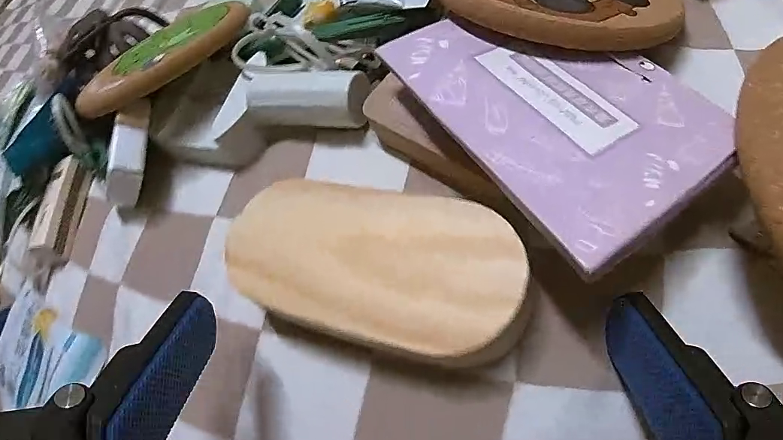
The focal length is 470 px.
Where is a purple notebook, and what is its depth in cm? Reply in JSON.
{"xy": [598, 146], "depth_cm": 10.3}
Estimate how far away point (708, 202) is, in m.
0.113
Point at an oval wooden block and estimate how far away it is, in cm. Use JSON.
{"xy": [427, 278], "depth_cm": 10.6}
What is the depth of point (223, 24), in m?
0.183
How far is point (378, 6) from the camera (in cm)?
17.3
